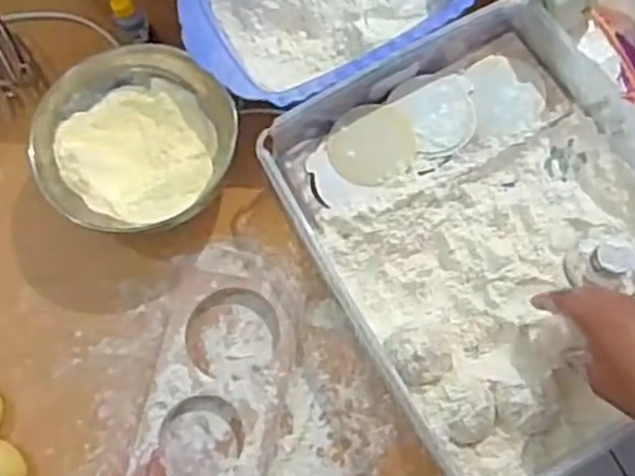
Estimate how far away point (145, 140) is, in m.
0.63
